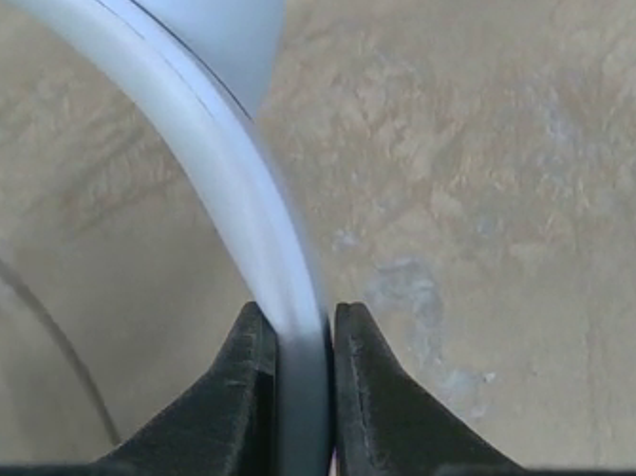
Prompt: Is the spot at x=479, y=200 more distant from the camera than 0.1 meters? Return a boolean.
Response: true

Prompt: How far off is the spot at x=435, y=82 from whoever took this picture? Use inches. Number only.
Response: 11.5

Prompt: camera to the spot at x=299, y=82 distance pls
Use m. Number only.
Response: 0.294

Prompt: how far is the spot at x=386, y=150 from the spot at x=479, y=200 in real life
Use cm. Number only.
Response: 3.6

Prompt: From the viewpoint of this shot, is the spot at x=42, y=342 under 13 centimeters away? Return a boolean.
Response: false

